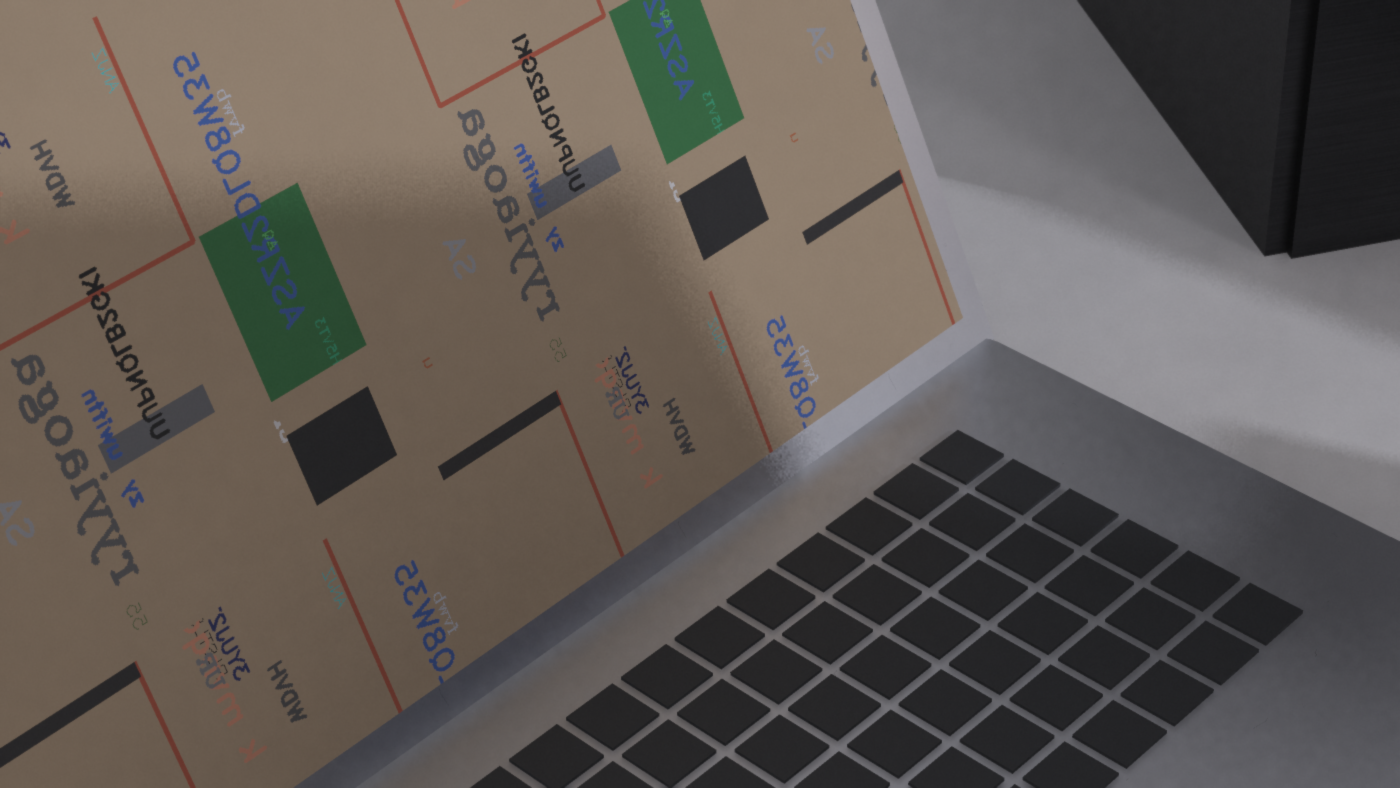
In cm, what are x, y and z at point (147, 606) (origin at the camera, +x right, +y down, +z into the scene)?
(-12.4, 4.8, 65.5)

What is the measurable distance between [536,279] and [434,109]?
5.1 centimetres

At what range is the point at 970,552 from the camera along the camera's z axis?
0.75 meters

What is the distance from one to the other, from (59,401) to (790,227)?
21.8 centimetres

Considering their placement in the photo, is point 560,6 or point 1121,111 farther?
point 1121,111

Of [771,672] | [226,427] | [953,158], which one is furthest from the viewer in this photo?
[953,158]

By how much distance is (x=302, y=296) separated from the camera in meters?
0.68

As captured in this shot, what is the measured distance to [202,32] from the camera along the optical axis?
66.2 centimetres

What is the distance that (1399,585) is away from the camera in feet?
2.42

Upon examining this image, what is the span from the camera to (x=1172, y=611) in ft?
2.40

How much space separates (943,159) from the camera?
36.24 inches

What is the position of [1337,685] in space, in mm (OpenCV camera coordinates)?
(155, 71, 708)

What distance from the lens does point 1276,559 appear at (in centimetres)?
74.6

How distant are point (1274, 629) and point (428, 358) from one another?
0.22 metres

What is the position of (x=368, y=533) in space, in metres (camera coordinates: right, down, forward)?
(-0.079, 0.033, 0.692)

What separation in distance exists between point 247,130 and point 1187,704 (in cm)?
26.1

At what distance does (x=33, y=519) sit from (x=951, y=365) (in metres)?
0.28

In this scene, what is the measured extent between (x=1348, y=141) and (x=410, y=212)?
30.1 cm

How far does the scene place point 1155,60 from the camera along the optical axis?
93.3 cm

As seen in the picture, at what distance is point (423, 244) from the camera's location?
0.70 m

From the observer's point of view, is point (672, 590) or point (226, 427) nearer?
point (226, 427)

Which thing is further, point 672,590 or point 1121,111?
point 1121,111

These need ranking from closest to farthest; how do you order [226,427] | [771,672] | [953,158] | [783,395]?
1. [226,427]
2. [771,672]
3. [783,395]
4. [953,158]
